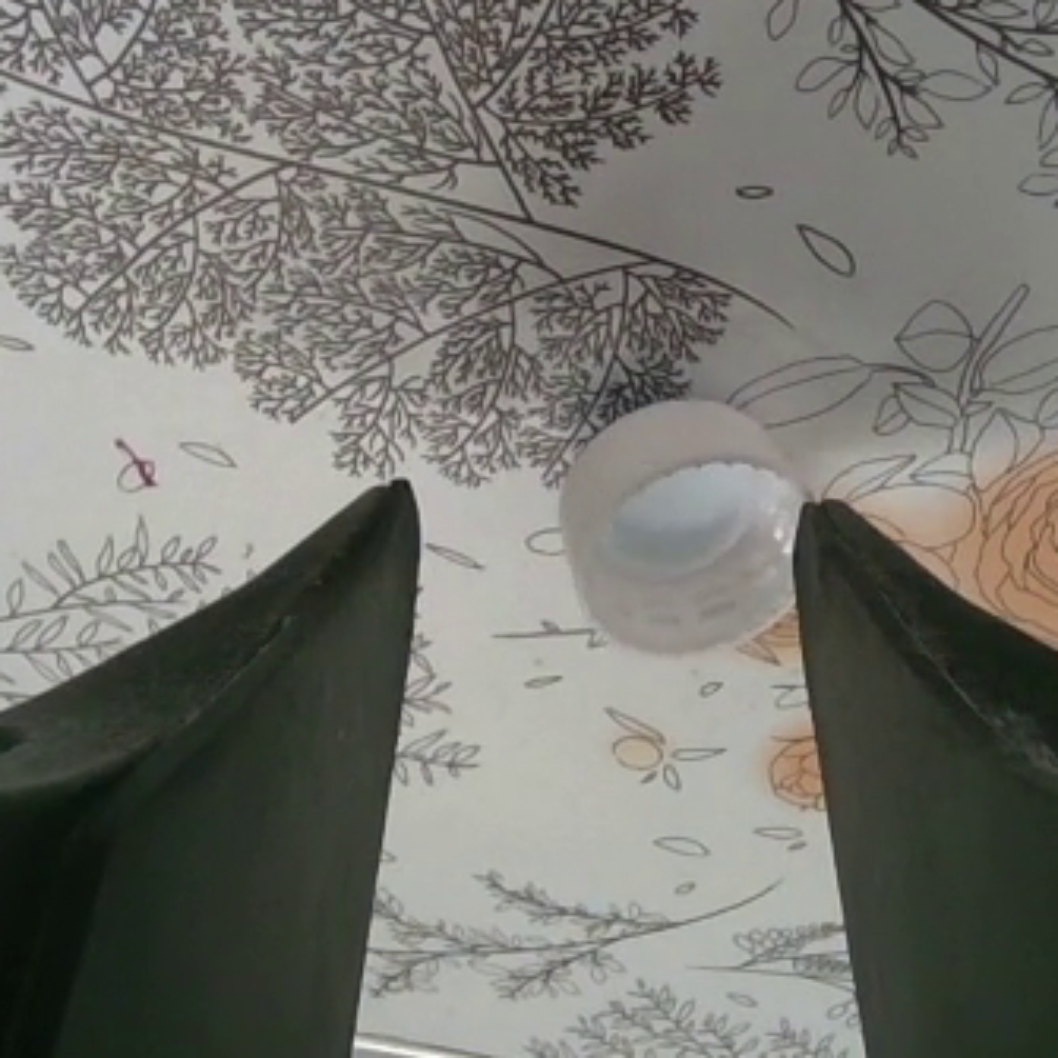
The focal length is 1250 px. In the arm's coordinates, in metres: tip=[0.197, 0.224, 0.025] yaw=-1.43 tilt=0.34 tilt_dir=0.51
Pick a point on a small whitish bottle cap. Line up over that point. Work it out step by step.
Small whitish bottle cap: at (683, 522)
Spot straight below the gripper: (613, 477)
Gap right in the image ~ 0.009 m
Gap up in the image ~ -0.005 m
Image right, in the arm's axes = (cos(yaw), sin(yaw)) = (cos(-1.43), sin(-1.43)) = (0.140, -0.990)
Image up, in the arm's axes = (-sin(yaw), cos(yaw)) = (0.990, 0.140)
Move = gap right * image right + gap up * image up = 0.009 * (0.140, -0.990) + (-0.005) * (0.990, 0.140) = (-0.004, -0.010) m
Target = tip + move = (0.197, 0.224) + (-0.004, -0.010) = (0.193, 0.214) m
Length of the move = sqrt((-0.004)**2 + (-0.010)**2) = 0.011 m
Lined up before moving (within 0.02 m)? 0.011 < 0.02, so yes
